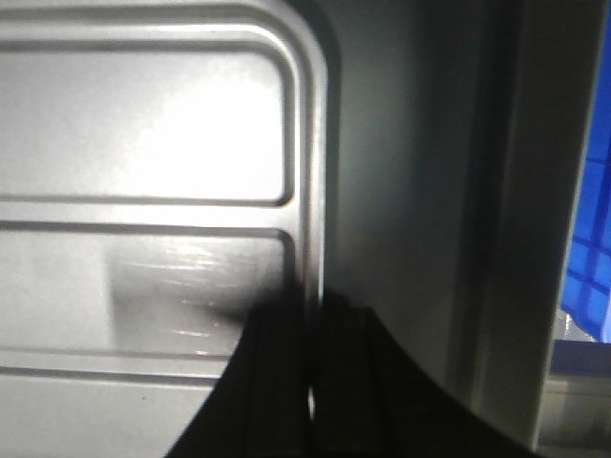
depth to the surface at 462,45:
4.3in
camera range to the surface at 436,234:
4.9in
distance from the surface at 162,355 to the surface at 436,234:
3.2in
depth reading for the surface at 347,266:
5.0in
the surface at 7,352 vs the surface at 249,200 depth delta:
0.8in
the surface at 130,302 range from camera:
5.0in
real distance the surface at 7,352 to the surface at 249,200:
3.4in
